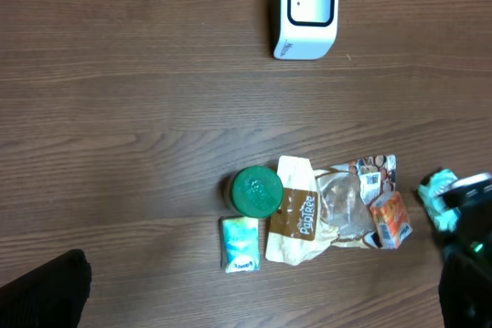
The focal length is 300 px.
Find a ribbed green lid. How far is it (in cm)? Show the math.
Location: (257, 186)
Edges: (230, 191), (283, 191)
Size in the image = 283 − 230 = 53 px
True size ≈ 6.6 cm
Depth = focal length × true size / size in the image = 300 × 6.6 / 53 = 37.4 cm
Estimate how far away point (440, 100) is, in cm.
55.2
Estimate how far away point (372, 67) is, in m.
0.53
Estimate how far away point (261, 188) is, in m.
0.37
